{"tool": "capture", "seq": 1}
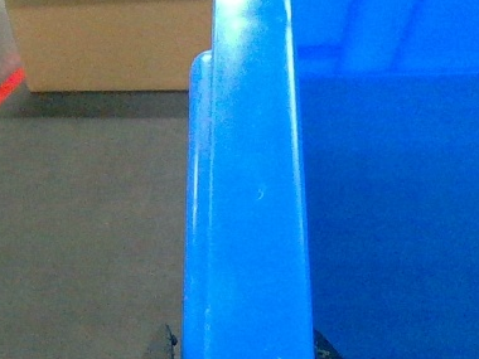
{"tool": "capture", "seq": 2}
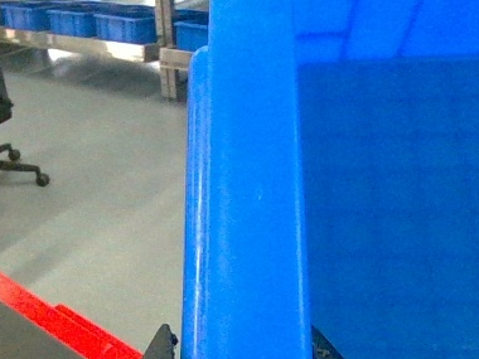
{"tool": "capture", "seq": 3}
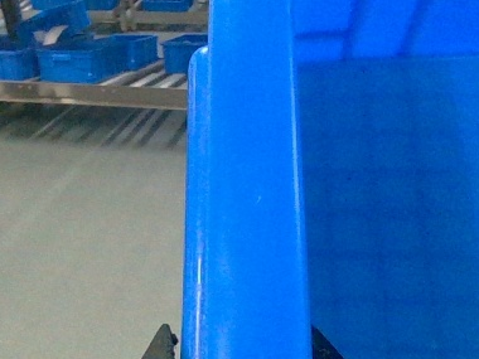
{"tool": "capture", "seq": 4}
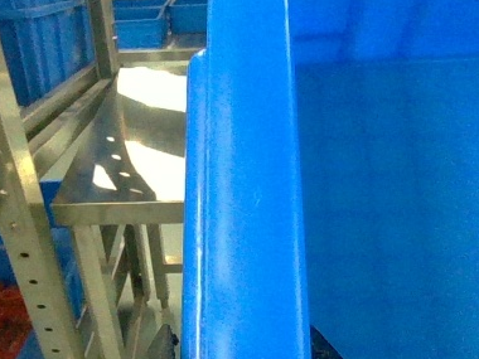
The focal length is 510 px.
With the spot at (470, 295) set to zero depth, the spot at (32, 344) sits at sixty-four centimetres.
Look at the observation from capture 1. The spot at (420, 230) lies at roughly twenty-six centimetres from the camera.
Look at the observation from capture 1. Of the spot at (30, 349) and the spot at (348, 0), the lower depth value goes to the spot at (348, 0).
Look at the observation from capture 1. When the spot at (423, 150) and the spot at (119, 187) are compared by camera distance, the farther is the spot at (119, 187).
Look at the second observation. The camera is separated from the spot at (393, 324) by twenty-three centimetres.
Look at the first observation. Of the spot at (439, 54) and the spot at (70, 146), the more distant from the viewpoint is the spot at (70, 146).
